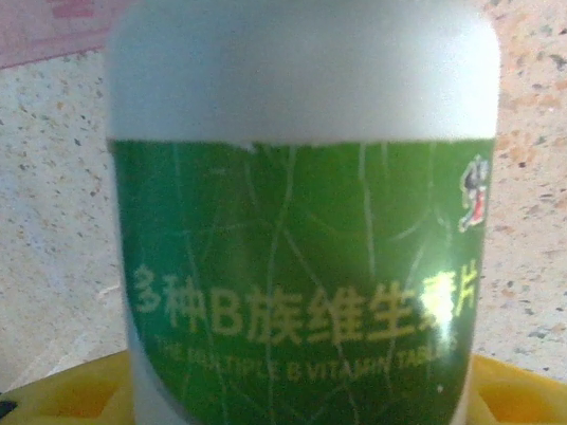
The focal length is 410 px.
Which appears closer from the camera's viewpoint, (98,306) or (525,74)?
(525,74)

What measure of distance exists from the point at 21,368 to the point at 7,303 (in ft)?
0.474

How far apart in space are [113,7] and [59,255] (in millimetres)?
153

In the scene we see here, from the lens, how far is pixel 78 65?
5.30 inches

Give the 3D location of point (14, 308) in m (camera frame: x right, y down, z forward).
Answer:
(-0.198, 0.070, 0.305)

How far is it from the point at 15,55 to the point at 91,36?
0.128 feet

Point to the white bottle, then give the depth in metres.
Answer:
(305, 223), 0.046 metres

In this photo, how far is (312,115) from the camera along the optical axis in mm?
45

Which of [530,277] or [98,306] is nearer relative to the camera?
[530,277]

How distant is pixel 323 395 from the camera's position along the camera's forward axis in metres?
0.049

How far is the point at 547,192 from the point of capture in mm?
99

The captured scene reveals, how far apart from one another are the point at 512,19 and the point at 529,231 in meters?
0.055

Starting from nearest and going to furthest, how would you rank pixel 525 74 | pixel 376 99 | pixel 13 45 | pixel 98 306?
1. pixel 376 99
2. pixel 525 74
3. pixel 13 45
4. pixel 98 306

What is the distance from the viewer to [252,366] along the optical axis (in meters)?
0.048

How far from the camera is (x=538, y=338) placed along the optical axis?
12.8cm

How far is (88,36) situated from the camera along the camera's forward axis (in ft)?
0.414

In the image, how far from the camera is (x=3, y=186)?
0.663ft

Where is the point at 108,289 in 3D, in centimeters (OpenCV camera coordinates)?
(-9.5, 4.2, 22.5)
